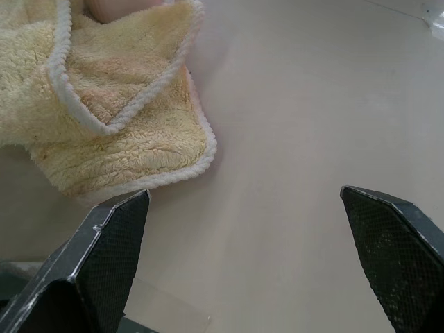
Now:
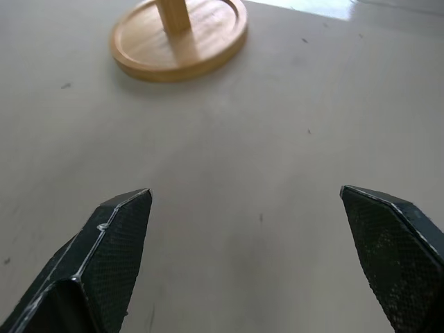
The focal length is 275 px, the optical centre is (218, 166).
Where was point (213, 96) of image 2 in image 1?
out of view
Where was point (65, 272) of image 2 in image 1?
on the gripper
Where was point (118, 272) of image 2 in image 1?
on the gripper
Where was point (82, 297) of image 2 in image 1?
on the gripper
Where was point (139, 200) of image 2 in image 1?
on the gripper
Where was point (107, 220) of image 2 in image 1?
on the gripper
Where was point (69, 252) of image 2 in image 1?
on the gripper
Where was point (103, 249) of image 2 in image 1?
on the gripper
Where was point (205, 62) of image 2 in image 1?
out of view
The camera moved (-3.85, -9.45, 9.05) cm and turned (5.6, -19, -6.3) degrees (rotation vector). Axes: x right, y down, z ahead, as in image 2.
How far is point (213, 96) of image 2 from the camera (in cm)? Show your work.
Same point in image 1: out of view, so can't triangulate
Depth ≈ 21.2 cm
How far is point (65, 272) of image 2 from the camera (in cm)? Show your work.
Same point in image 1: it moves with the camera, so can't triangulate
Depth ≈ 5.7 cm
